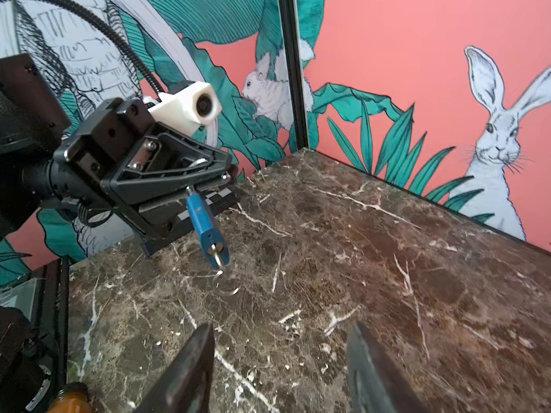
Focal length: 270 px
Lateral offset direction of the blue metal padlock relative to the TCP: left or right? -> Compared with the jaws, the blue metal padlock is off to the left.
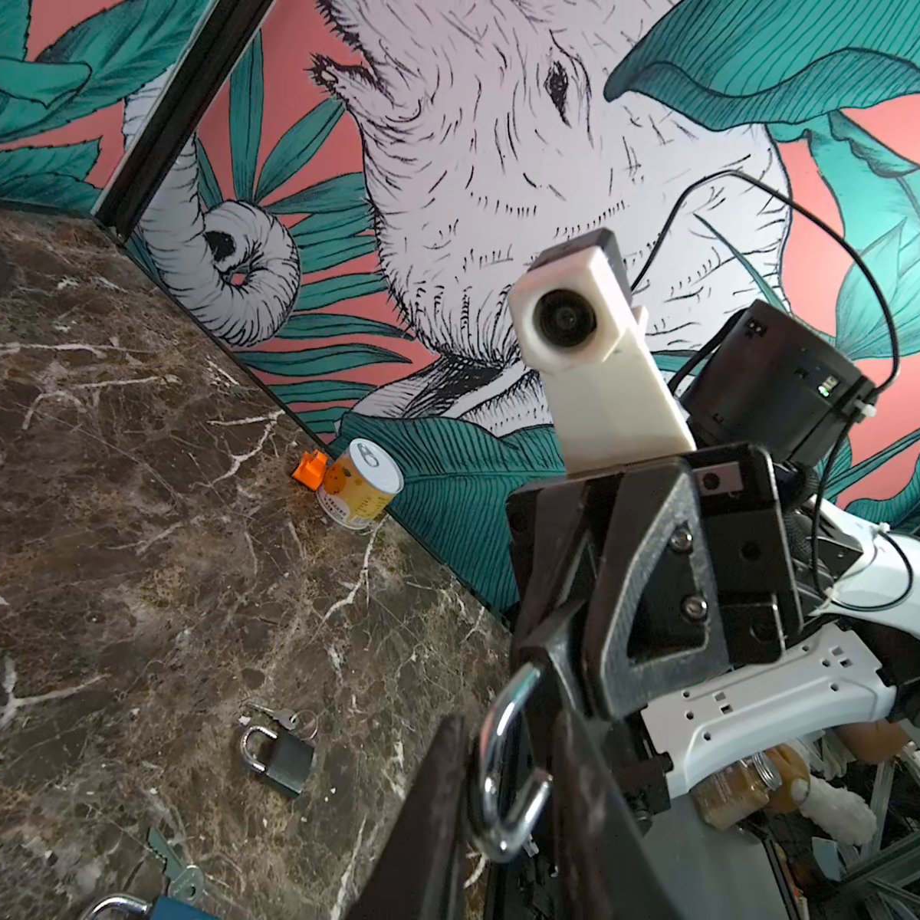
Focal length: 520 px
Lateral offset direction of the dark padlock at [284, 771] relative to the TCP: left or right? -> Compared with the jaws, the dark padlock at [284, 771] is off to the left.
